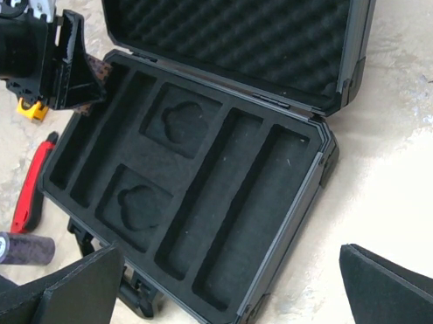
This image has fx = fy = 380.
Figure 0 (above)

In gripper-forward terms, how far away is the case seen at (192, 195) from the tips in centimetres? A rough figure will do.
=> 18 centimeters
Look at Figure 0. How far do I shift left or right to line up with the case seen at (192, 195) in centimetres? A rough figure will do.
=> left by 4 centimeters
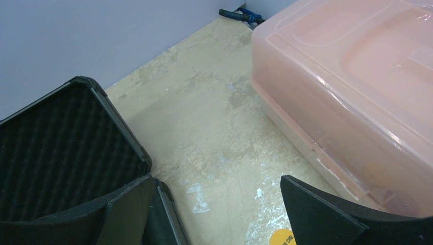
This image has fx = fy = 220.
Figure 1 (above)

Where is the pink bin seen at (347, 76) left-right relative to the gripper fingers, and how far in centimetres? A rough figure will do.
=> right by 14 centimeters
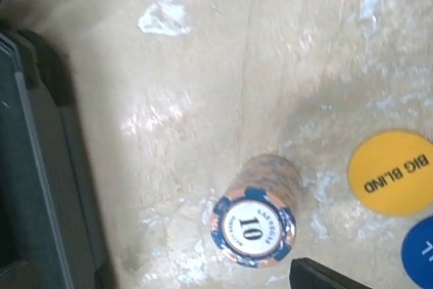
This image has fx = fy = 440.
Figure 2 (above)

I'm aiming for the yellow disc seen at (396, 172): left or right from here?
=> right
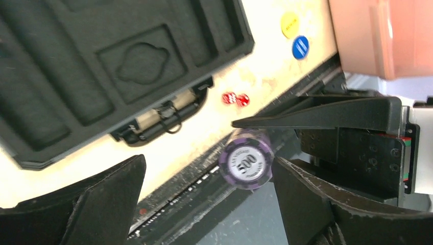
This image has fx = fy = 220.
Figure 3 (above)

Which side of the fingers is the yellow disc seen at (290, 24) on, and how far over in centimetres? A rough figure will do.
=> right by 15 centimeters
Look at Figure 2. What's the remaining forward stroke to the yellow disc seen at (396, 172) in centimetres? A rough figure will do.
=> 8 centimeters
